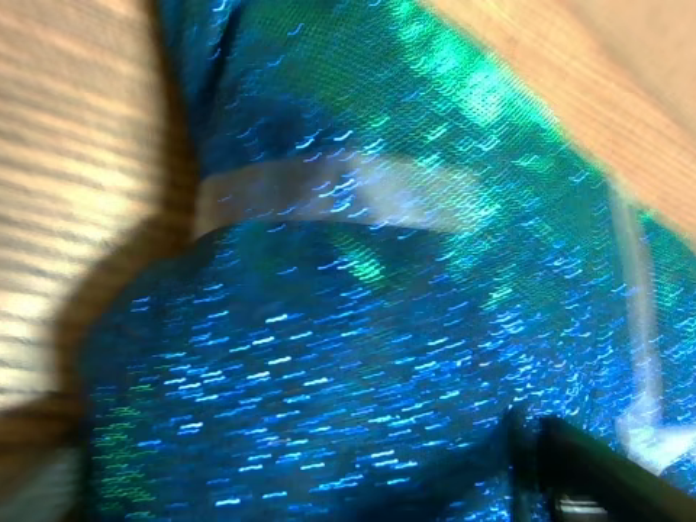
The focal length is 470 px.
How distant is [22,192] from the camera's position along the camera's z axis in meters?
0.09

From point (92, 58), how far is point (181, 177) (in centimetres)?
3.2

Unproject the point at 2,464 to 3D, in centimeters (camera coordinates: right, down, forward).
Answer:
(-6.6, 3.9, 8.7)

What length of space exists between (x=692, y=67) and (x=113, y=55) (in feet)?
1.07

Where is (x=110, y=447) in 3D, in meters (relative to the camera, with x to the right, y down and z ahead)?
(-0.039, 0.030, 0.075)

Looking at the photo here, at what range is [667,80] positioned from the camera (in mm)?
302

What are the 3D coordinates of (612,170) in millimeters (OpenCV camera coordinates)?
(147, -51, 265)

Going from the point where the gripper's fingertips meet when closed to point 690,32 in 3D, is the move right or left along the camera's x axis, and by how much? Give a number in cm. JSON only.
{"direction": "right", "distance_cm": 19.3}

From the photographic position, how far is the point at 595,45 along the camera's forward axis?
0.27 metres

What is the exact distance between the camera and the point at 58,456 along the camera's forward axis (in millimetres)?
70

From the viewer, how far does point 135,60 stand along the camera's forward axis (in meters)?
0.11

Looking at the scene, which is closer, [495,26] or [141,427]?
[141,427]

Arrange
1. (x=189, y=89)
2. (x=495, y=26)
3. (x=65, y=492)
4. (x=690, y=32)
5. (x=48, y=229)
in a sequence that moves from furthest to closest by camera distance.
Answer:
(x=690, y=32) > (x=495, y=26) > (x=189, y=89) > (x=48, y=229) > (x=65, y=492)

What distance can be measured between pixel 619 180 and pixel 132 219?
0.26m

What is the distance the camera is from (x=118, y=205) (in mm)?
104

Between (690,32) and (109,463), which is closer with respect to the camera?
(109,463)

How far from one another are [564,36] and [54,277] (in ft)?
0.86

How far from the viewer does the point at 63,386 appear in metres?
0.09

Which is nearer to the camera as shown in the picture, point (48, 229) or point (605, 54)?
point (48, 229)

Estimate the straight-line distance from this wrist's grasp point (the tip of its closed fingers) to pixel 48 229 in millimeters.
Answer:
71

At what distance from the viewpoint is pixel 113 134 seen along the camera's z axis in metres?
0.11

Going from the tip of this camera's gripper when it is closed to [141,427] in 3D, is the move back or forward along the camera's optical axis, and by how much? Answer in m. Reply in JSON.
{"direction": "back", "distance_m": 0.019}

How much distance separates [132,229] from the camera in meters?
0.11

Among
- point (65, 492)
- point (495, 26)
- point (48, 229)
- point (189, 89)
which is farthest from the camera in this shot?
point (495, 26)

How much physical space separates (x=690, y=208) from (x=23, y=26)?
0.40 m

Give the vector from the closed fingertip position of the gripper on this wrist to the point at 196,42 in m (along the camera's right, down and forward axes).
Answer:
(-0.034, -0.088, 0.019)

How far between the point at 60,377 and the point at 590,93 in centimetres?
27.7
